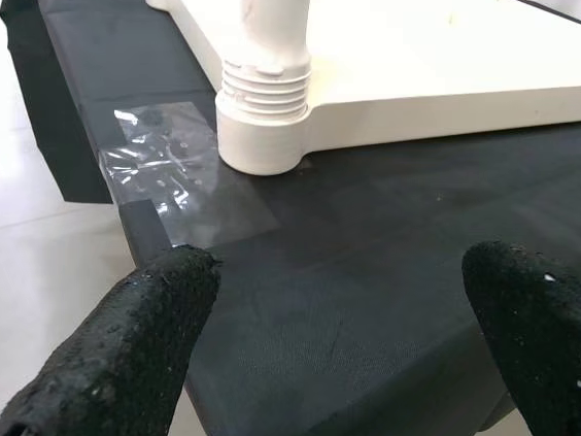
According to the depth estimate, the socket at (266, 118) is 22.4cm from the camera.
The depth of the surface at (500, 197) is 26.8cm.
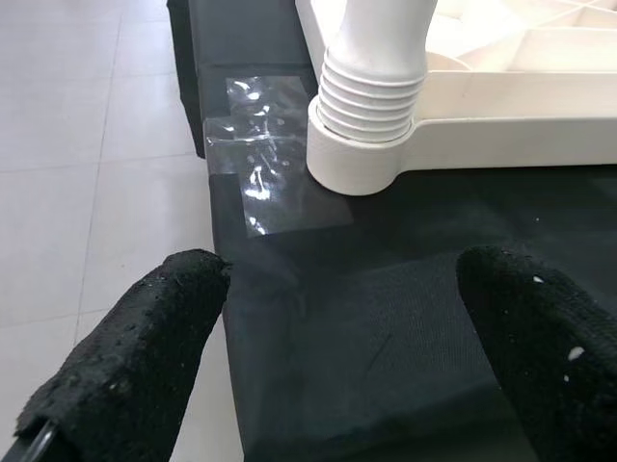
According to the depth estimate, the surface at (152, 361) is 6.3cm from the camera.
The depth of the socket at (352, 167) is 21.9cm.
